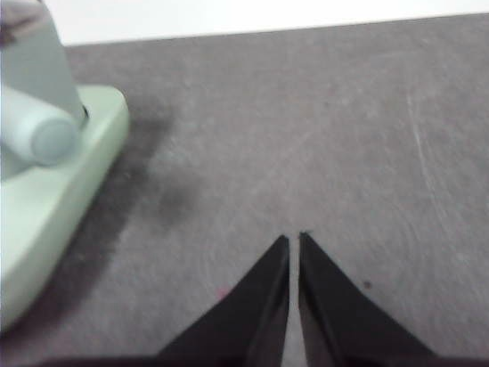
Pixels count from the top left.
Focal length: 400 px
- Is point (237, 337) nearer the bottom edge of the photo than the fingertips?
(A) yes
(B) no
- A
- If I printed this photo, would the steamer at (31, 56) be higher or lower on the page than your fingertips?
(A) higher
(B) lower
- A
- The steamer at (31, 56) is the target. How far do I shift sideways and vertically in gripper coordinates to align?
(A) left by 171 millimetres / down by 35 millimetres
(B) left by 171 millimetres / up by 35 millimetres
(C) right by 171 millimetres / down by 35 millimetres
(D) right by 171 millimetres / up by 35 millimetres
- B
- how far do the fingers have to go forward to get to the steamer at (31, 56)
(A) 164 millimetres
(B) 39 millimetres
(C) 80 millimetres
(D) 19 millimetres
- A
